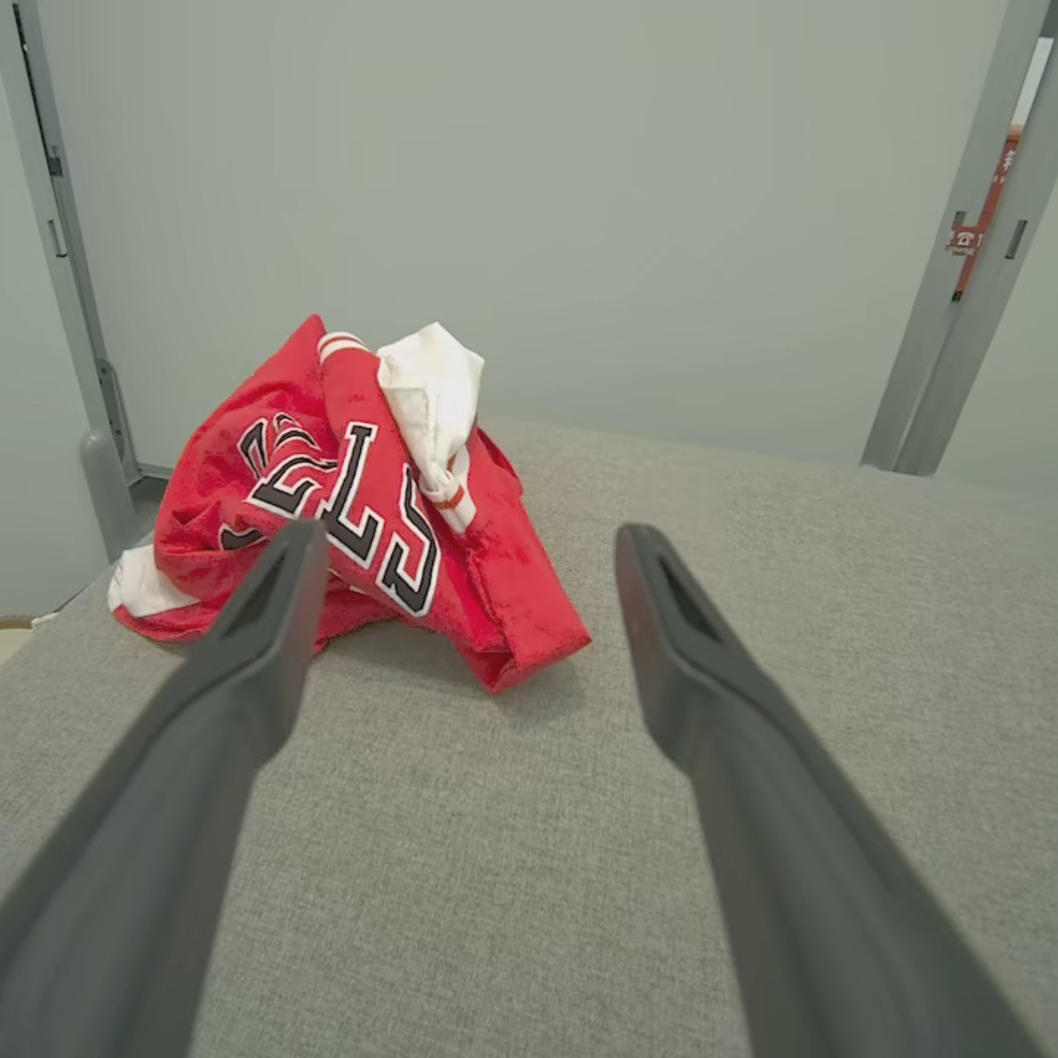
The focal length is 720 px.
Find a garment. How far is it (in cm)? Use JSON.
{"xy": [425, 526], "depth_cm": 28.7}
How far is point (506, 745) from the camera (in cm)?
27.3
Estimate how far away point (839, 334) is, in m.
0.699
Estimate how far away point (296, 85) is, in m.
0.729
